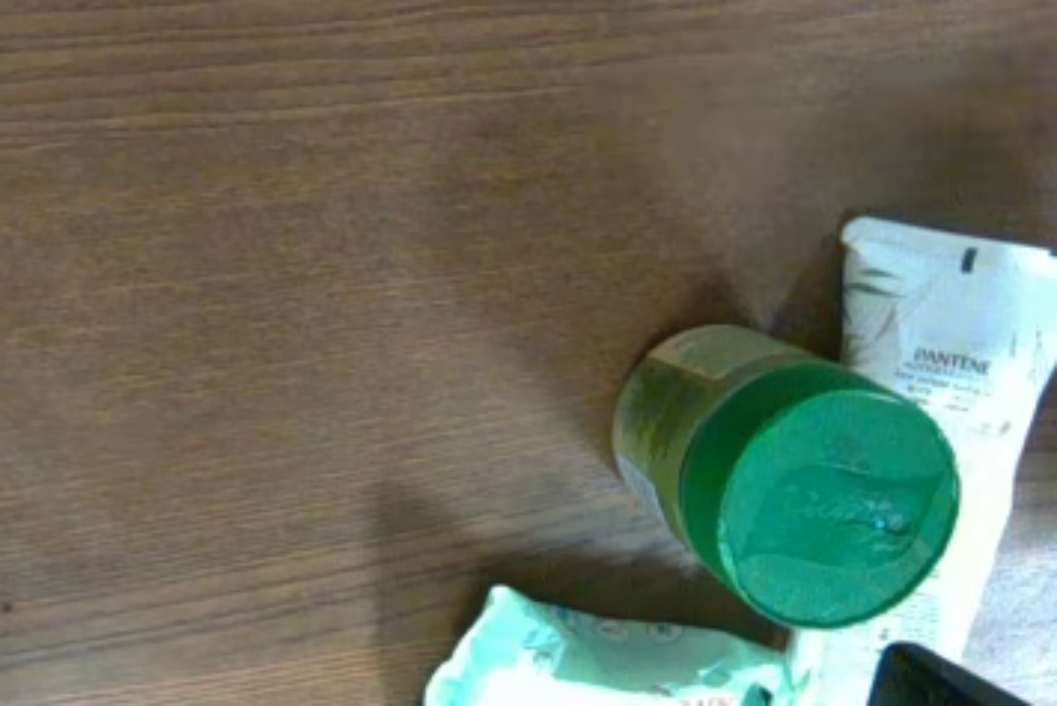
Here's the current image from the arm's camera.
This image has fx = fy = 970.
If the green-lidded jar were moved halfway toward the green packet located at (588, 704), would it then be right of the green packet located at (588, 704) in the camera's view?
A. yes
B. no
A
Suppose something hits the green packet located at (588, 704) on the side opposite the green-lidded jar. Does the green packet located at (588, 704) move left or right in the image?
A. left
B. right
B
